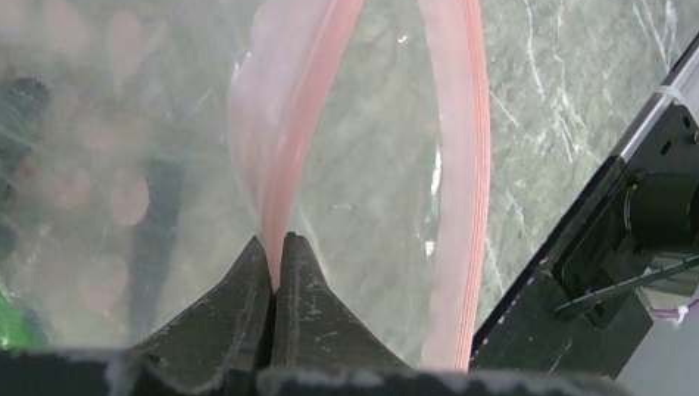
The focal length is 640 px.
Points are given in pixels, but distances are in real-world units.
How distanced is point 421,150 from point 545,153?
113 millimetres

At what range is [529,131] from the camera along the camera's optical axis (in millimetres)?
483

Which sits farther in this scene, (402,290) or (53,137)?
(402,290)

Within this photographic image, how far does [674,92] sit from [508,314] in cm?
25.6

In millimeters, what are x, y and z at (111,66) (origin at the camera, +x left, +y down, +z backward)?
(131, -72, -339)

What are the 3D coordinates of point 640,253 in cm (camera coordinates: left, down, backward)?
(-23.1, 4.4, -52.0)

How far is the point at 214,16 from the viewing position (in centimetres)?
36.6

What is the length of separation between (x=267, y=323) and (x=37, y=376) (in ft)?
0.205

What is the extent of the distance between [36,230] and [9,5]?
4.64 inches

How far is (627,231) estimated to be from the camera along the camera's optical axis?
0.516 meters

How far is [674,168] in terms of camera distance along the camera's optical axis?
0.548 metres

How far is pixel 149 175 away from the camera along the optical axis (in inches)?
13.79

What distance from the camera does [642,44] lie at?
1.780 feet

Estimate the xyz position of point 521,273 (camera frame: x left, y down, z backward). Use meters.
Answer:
(-0.129, 0.056, -0.490)

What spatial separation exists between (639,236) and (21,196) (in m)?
0.440

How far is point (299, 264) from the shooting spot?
0.390ft

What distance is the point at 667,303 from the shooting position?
1.810 ft

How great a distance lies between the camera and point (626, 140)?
53.4cm

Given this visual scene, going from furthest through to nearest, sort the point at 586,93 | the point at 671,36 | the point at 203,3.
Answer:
the point at 671,36 → the point at 586,93 → the point at 203,3

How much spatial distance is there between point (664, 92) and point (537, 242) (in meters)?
0.190

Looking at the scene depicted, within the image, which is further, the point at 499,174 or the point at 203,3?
the point at 499,174

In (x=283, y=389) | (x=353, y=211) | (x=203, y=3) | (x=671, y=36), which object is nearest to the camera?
(x=283, y=389)
